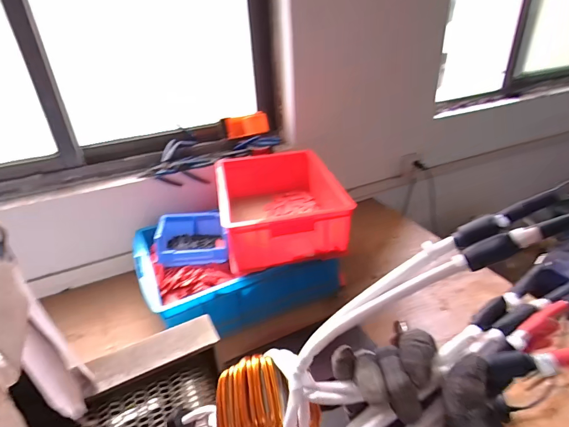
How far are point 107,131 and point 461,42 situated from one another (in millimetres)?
1644

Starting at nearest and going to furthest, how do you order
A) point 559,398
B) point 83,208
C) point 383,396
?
point 383,396, point 559,398, point 83,208

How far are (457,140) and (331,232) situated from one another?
119.0cm

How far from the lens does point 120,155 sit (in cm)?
111.7

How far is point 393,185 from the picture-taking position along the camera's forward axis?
1.551 meters

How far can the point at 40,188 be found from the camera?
98.6 cm

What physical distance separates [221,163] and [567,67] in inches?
72.30

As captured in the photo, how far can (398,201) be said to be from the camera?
62.09 inches

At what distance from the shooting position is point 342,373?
24.9 centimetres

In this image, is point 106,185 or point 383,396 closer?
point 383,396

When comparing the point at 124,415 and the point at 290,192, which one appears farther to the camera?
the point at 290,192

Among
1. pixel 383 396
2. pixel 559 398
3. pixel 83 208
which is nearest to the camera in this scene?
pixel 383 396

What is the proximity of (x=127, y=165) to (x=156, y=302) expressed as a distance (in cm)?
48.2

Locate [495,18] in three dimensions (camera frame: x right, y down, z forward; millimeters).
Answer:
(884, -817, 1479)

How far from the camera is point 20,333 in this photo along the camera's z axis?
1.100 ft

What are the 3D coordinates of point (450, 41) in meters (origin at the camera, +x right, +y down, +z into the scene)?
(0.835, -0.868, 1.778)

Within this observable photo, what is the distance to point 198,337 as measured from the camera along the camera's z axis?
0.614 metres

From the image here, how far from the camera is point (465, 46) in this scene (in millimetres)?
1696

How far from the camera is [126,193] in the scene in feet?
3.459

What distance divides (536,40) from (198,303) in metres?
1.991

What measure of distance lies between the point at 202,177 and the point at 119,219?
0.911 feet

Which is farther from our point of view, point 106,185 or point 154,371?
point 106,185

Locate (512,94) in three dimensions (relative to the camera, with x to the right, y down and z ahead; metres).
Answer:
(0.996, -0.518, 1.541)
